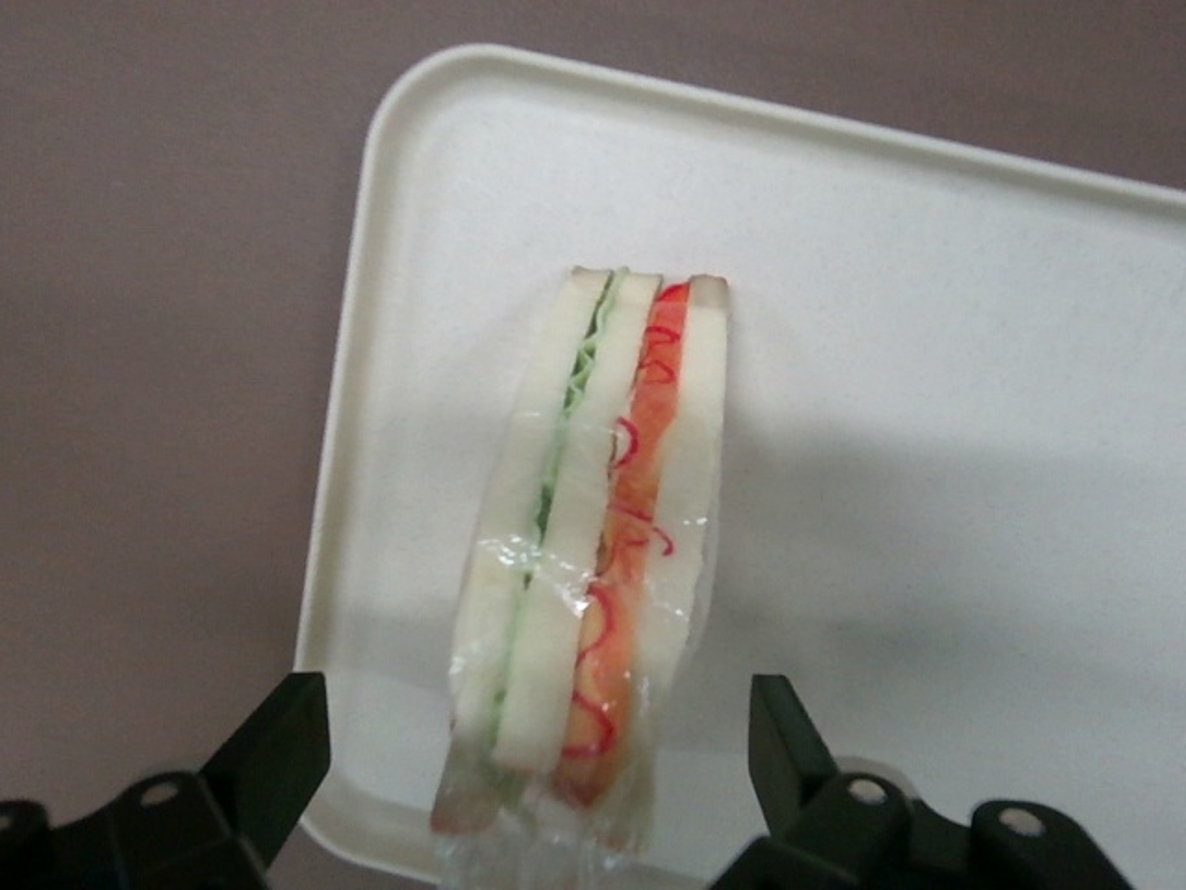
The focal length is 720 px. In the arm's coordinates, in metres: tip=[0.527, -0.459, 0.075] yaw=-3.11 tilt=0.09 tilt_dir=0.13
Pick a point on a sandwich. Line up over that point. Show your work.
Sandwich: pixel (590, 557)
Going straight down, the gripper lands at: (544, 684)
Gap right in the image ≈ 0.012 m
Gap up in the image ≈ 0.034 m
Image right, in the arm's axes = (cos(yaw), sin(yaw)) = (cos(-3.11), sin(-3.11)) = (-1.000, -0.032)
Image up, in the arm's axes = (-sin(yaw), cos(yaw)) = (0.032, -1.000)
Move = gap right × image right + gap up × image up = 0.012 × (-1.000, -0.032) + 0.034 × (0.032, -1.000) = (-0.011, -0.034) m
Target = tip + move = (0.527, -0.459) + (-0.011, -0.034) = (0.516, -0.493) m
Distance to move = √((-0.011)² + (-0.034)²) = 0.036 m
Lined up before moving (within 0.02 m)? 0.036 ≥ 0.02, so no
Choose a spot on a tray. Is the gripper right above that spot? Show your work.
Tray: pixel (925, 410)
Going straight down, the gripper lands at: (544, 684)
Gap right in the image ≈ 0.105 m
Gap up in the image ≈ 0.055 m
Image right, in the arm's axes = (cos(yaw), sin(yaw)) = (cos(-3.11), sin(-3.11)) = (-1.000, -0.032)
Image up, in the arm's axes = (-sin(yaw), cos(yaw)) = (0.032, -1.000)
Move = gap right × image right + gap up × image up = 0.105 × (-1.000, -0.032) + 0.055 × (0.032, -1.000) = (-0.103, -0.058) m
Target = tip + move = (0.527, -0.459) + (-0.103, -0.058) = (0.424, -0.517) m
Distance to move = √((-0.103)² + (-0.058)²) = 0.118 m
Lined up (within 0.02 m)? 0.118 ≥ 0.02, so no
